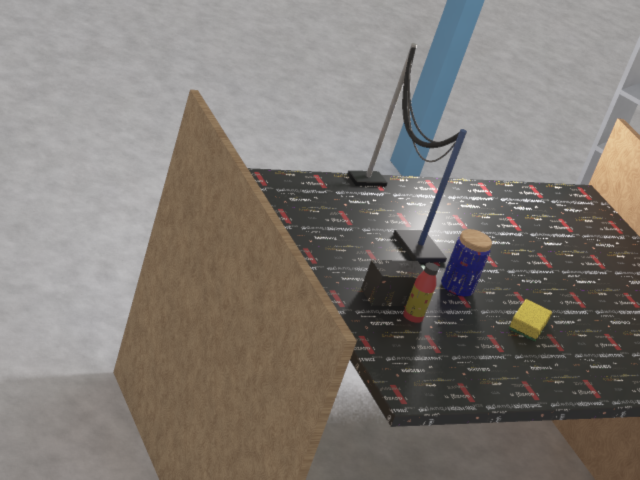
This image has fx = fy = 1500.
how far apart the box at (390,281) and the sponge at (530,320)
Answer: 0.34 meters
Give the depth of the surface at (471,290) relative to the camera.
Answer: 3.41 meters
For this image, determine the depth of the bottle at (421,294).
Answer: 3.23 meters
